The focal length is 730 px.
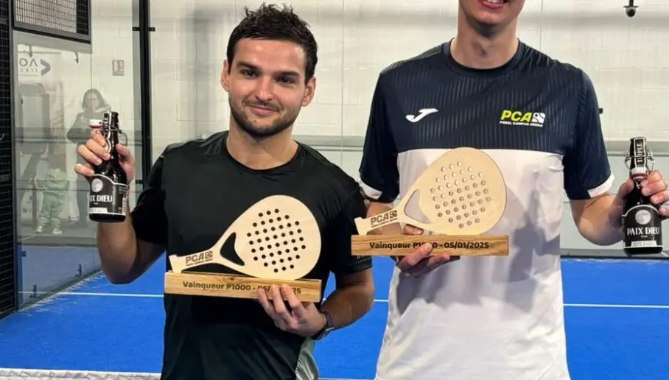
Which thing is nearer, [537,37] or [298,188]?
[298,188]

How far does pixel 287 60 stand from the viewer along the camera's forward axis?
1.84 meters

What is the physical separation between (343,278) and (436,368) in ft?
1.20

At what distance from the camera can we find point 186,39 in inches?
360

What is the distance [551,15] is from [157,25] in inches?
193

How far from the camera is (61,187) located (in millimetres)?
7291

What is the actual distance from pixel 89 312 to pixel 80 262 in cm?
145

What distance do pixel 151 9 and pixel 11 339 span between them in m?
4.74

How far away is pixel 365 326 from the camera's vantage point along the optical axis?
5802mm

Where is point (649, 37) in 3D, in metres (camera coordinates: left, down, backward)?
(-3.96, -1.92, -8.93)

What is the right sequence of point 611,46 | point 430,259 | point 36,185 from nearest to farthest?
point 430,259, point 36,185, point 611,46

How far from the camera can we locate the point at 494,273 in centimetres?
177

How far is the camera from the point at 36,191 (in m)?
6.92

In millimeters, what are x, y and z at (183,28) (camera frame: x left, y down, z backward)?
(1858, -1995, -9121)

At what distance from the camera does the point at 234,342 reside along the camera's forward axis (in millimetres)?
1822

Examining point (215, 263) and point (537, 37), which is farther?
point (537, 37)

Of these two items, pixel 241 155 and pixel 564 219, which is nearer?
pixel 241 155

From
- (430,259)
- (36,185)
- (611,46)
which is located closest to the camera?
(430,259)

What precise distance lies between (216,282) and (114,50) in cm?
726

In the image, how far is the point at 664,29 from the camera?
8.91 meters

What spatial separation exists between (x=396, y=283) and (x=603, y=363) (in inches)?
142

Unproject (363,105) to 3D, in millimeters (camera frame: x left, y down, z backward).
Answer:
(-375, -1074, -9282)

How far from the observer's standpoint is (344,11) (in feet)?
29.5
